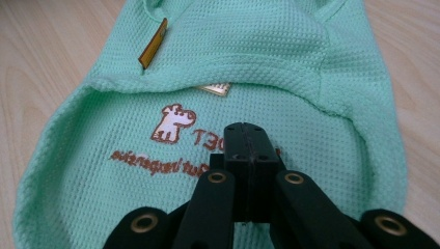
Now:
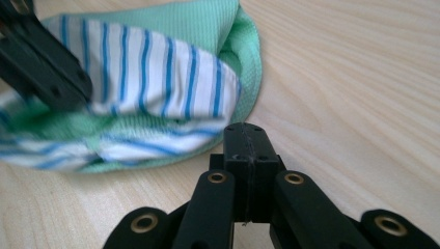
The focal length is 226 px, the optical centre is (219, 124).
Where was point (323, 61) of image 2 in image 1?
[412, 25]
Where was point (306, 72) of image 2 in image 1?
[391, 36]
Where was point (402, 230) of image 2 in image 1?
on the gripper
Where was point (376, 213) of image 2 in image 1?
on the gripper
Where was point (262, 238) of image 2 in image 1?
hidden
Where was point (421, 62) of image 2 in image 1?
out of view
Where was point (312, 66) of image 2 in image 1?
[399, 31]
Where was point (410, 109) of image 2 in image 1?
out of view
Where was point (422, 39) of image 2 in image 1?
out of view
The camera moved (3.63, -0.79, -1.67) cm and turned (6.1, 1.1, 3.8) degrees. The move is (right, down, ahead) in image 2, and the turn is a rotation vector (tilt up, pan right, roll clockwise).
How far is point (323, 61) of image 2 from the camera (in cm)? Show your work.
In image 1: (412, 25)
Lens distortion: small
With the camera's turn undone = (412, 25) rotated by (-6.1, -1.1, -3.8) degrees = (391, 42)
Shift in x = 391 - 323 = 68 px
Pixels from centre = 391 - 219 = 172 px
Depth = (focal length × move right - pixels from centre × move ahead) / shift = (226 × 3.63 - 172 × (-1.67)) / 68 = (820.38 - (-287.24)) / 68 = 1107.62 / 68 = 16.3 cm
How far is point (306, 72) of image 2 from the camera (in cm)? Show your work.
In image 1: (391, 36)
Lens distortion: small
With the camera's turn undone = (391, 36) rotated by (-6.1, -1.1, -3.8) degrees = (373, 53)
Shift in x = 373 - 306 = 67 px
Pixels from centre = 373 - 219 = 154 px
Depth = (focal length × move right - pixels from centre × move ahead) / shift = (226 × 3.63 - 154 × (-1.67)) / 67 = (820.38 - (-257.18)) / 67 = 1077.56 / 67 = 16.1 cm
